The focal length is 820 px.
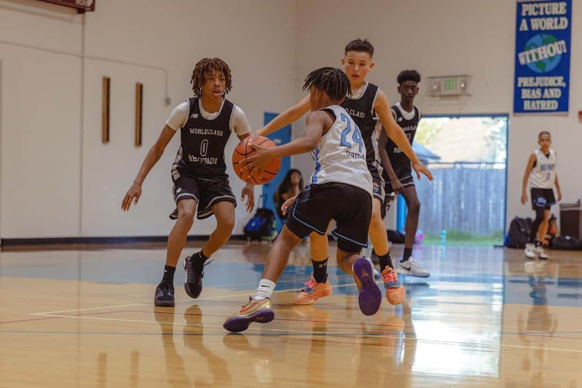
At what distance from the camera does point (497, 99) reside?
1523cm

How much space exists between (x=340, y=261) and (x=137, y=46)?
9.92 metres

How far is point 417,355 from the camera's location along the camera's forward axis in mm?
3129

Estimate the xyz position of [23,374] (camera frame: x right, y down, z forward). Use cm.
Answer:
(-86, 58, 261)

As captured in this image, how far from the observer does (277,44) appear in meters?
16.6

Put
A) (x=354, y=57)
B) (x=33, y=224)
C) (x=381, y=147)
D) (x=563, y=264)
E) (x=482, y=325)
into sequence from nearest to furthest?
1. (x=482, y=325)
2. (x=354, y=57)
3. (x=381, y=147)
4. (x=563, y=264)
5. (x=33, y=224)

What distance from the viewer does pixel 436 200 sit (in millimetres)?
16938

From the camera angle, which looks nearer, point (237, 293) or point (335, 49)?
point (237, 293)

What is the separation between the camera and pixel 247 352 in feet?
10.2

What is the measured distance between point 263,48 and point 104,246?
5.89 meters

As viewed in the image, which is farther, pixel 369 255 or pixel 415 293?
pixel 369 255

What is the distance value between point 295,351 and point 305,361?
0.24 meters

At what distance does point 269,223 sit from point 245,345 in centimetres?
1120

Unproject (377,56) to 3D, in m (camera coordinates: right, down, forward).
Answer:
(1.72, -2.72, 16.20)

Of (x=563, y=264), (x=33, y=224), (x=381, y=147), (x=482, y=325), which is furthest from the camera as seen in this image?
(x=33, y=224)

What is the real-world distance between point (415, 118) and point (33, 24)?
6.92 metres

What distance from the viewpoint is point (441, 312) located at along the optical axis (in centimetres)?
458

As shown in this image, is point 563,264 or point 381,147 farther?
point 563,264

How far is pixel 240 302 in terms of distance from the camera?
495 cm

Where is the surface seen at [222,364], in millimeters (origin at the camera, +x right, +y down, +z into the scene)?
(-238, 596, 2852)

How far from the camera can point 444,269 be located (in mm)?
8508

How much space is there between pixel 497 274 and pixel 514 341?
4.48 meters

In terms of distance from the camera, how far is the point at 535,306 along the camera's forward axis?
16.5ft
